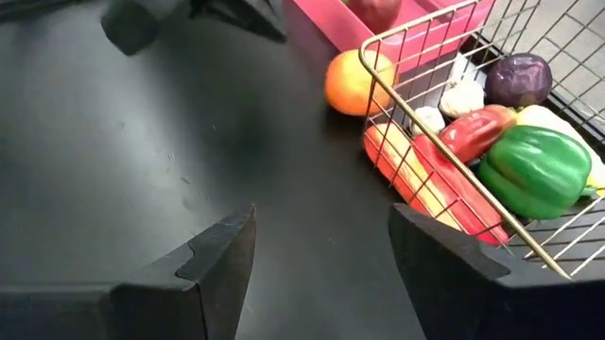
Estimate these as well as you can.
the green pepper fingertip range: 24.4 centimeters
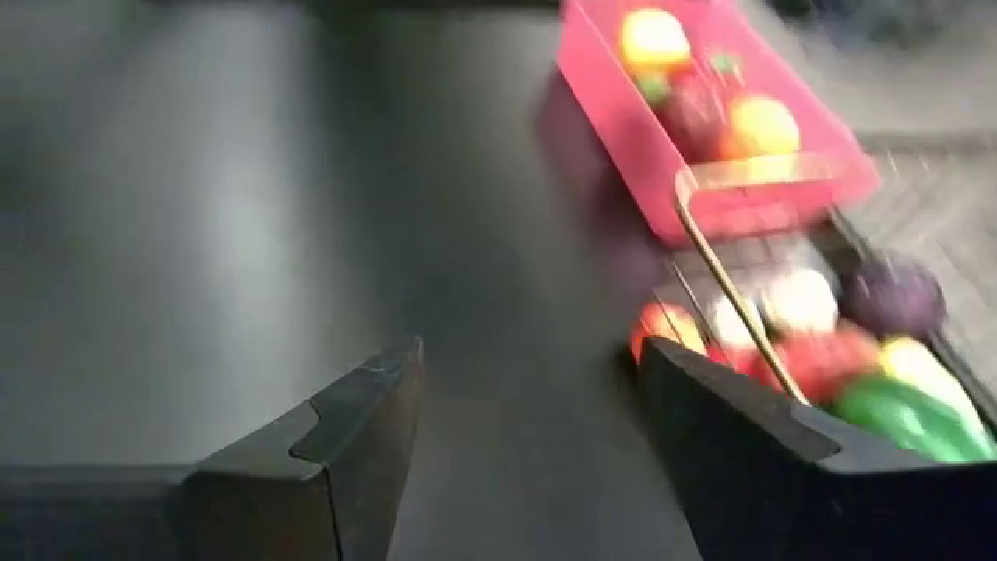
the green pepper at (884, 405) fingertip range: 26.1 centimeters
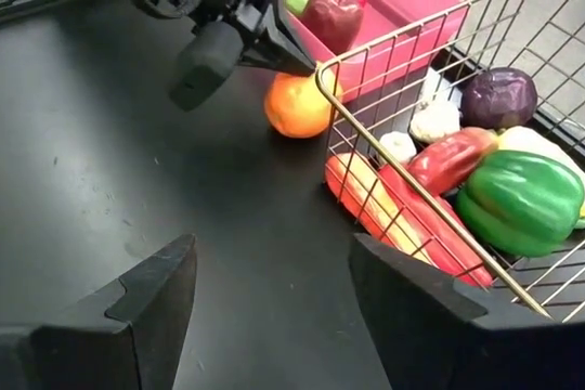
the green pepper fingertip range: 25.1 centimeters
